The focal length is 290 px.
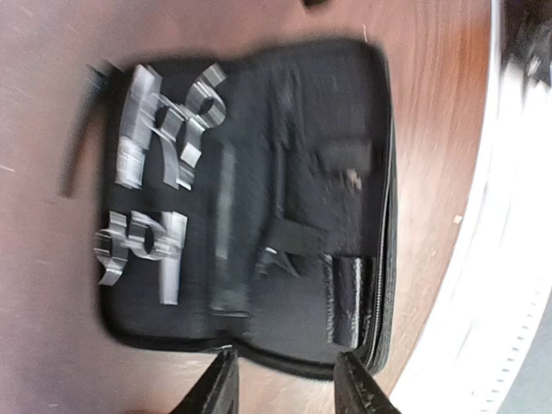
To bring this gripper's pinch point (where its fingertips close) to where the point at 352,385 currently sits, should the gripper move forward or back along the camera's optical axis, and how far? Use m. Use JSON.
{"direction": "back", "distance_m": 0.023}

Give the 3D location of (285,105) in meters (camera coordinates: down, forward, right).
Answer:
(-0.076, 0.190, 0.001)

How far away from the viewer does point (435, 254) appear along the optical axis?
201 mm

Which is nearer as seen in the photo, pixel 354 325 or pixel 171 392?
pixel 354 325

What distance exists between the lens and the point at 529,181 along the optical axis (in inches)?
7.84

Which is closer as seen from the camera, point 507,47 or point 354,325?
point 354,325

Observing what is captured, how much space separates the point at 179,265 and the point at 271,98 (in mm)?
133

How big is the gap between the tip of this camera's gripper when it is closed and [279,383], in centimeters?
13.1

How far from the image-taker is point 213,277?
19.3 centimetres

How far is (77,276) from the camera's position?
207 mm

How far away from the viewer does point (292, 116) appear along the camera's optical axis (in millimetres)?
187

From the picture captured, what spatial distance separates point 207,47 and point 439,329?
11.83 inches

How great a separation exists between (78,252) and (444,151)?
1.042ft

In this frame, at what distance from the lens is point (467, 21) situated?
0.209 metres

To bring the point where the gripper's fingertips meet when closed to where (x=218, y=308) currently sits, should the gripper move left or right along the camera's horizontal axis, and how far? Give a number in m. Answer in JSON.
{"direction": "left", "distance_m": 0.046}

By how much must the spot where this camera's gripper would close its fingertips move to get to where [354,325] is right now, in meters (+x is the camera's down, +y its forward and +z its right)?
(0.014, 0.072, 0.042)

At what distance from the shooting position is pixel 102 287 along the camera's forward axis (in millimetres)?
198

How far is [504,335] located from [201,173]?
0.290m

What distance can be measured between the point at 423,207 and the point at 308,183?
0.095 metres

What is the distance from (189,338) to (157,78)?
20.3 cm

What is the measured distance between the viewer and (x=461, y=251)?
20.0 centimetres

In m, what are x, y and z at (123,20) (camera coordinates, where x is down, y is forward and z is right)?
(-0.196, 0.216, -0.160)

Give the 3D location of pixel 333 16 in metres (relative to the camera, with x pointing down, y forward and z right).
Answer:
(-0.174, 0.211, 0.044)

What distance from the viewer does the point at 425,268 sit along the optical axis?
7.90 inches
